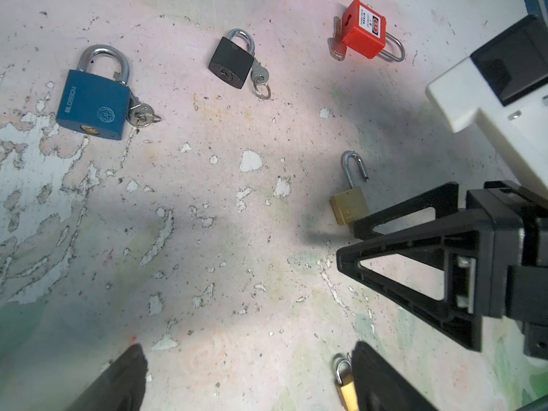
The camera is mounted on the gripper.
To extend this photo's scene beyond the gripper, continuing away from the brass padlock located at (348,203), should I add canvas on the left or right edge?
A. right B. left
-> B
Is the blue lock farther from the right or left edge of the photo?
A. right B. left
-> A
With x increasing toward the image's left edge, which of the silver shackle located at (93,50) or the brass padlock has the larger x?
A. the silver shackle B. the brass padlock
-> A
